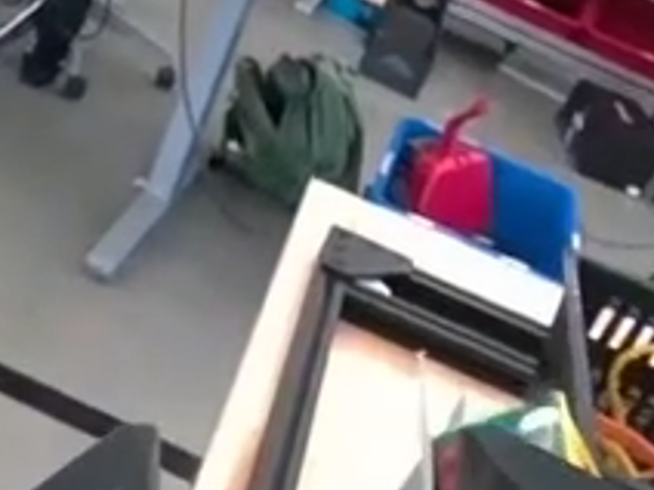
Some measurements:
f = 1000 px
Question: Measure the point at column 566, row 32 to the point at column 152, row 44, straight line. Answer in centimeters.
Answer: 197.1cm

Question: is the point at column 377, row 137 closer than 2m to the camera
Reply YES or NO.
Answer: NO

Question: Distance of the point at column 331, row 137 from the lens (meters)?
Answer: Its depth is about 2.512m.

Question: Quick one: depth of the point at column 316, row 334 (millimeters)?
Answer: 584mm from the camera.

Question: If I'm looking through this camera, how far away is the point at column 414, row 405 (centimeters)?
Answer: That's 59.1cm.

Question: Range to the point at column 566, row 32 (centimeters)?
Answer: I'd estimate 441.9cm.

